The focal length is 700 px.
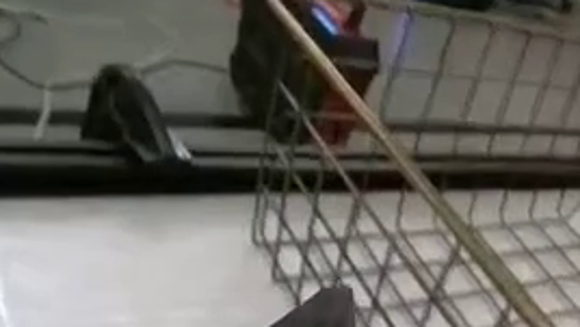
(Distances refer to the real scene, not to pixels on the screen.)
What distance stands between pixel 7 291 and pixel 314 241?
149 millimetres

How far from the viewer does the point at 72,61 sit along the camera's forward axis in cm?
216.3

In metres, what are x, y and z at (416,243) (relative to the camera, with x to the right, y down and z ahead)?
(0.075, 0.047, 0.406)

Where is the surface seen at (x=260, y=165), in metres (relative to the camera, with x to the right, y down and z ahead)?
(-0.014, 0.002, 0.401)

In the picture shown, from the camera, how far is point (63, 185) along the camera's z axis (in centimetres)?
36.8

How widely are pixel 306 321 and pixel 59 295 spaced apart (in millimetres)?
240

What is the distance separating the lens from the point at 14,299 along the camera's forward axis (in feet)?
0.99

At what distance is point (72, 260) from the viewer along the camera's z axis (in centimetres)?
32.7

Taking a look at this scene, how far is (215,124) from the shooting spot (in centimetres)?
208.4

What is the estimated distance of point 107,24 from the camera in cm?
240.0

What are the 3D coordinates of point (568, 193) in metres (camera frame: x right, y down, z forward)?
(0.216, 0.023, 0.518)

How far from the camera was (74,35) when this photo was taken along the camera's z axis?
90.03 inches

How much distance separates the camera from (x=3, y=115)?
1.86 metres

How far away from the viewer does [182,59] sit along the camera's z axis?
235.1cm
